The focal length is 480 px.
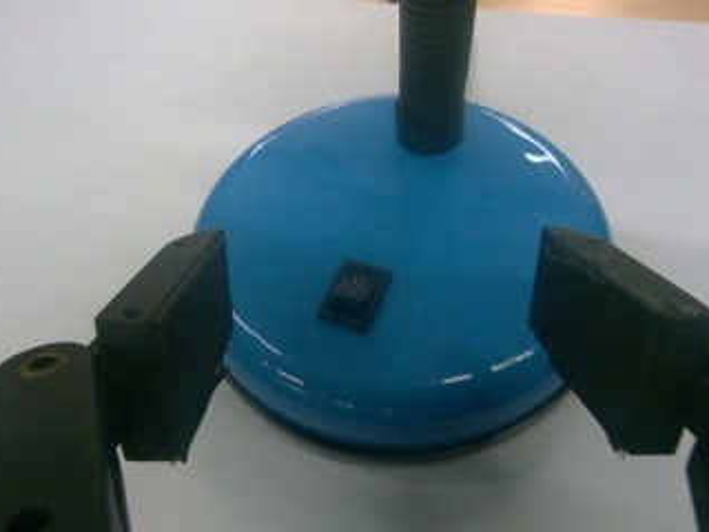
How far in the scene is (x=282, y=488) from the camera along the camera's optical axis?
13.5 cm

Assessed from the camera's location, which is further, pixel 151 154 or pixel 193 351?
pixel 151 154

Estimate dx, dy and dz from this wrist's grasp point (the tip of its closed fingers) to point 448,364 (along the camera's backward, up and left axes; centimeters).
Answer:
(-1.7, -2.0, -1.8)

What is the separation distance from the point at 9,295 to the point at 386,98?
16.6 cm

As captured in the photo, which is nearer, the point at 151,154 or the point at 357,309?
the point at 357,309

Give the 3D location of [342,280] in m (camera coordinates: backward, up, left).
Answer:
(-0.142, -0.004, 0.004)

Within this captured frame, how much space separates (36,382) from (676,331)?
0.090 metres

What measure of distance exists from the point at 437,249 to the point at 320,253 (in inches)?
1.43

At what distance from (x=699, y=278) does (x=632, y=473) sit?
7.6 centimetres

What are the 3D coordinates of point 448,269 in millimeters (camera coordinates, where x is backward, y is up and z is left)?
(-145, -1, -28)

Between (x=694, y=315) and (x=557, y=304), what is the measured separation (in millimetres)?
27

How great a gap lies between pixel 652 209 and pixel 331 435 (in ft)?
0.486

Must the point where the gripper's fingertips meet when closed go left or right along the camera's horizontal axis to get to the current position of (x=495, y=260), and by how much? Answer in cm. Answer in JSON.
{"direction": "right", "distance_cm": 3.5}

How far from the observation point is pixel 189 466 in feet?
0.461

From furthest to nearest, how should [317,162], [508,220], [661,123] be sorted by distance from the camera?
[661,123] > [317,162] > [508,220]

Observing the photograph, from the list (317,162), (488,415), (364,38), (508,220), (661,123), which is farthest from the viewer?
(364,38)

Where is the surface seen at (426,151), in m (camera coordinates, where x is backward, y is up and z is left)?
(-0.174, 0.041, -0.026)

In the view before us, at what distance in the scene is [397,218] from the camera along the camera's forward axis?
0.516 feet

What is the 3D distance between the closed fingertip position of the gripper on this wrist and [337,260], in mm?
39

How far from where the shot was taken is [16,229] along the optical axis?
20.1 cm

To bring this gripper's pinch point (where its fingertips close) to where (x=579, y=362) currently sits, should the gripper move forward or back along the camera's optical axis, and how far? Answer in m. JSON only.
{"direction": "back", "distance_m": 0.024}

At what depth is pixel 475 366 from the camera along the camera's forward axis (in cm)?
12.9

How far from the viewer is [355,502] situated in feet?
0.434

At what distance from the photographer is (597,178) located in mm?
196

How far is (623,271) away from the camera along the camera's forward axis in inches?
3.21

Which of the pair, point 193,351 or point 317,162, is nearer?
point 193,351

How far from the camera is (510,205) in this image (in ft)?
0.519
